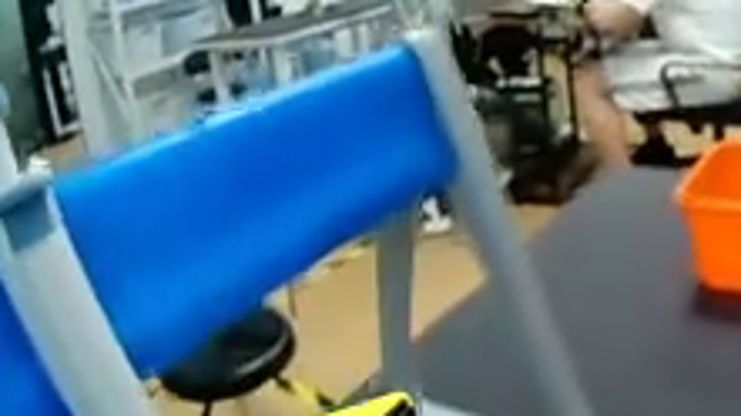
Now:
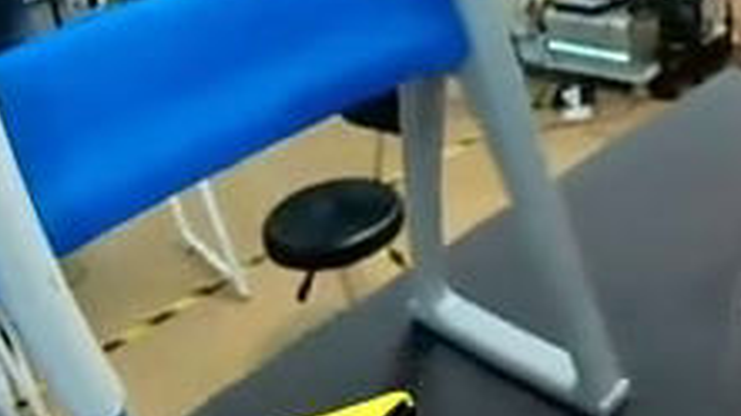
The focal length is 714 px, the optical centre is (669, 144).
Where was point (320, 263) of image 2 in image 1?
[217, 394]
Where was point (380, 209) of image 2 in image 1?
[269, 337]
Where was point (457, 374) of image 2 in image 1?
out of view
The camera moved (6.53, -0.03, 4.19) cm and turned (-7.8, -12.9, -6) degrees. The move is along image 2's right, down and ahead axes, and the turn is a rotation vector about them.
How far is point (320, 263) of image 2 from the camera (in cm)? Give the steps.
In image 1: (217, 394)
Lens distortion: too large to triangulate
Depth by eye ≈ 123.6 cm
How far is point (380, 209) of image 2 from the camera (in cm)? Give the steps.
In image 1: (269, 337)
Lens distortion: too large to triangulate
Depth by eye ≈ 136.8 cm
